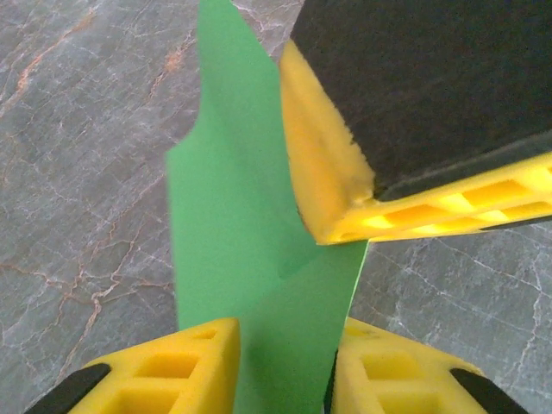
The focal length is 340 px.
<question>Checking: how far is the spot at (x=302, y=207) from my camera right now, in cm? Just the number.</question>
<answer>7.5</answer>
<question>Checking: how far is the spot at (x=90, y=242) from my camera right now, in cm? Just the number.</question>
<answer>17.0</answer>
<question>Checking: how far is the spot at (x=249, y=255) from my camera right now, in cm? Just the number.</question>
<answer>13.4</answer>
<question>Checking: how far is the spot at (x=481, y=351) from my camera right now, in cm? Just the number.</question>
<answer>12.3</answer>
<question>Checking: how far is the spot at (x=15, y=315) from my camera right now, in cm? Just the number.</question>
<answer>16.0</answer>
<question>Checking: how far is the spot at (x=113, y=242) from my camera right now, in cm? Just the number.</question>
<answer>16.8</answer>
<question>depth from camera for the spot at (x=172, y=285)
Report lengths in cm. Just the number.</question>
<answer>15.3</answer>
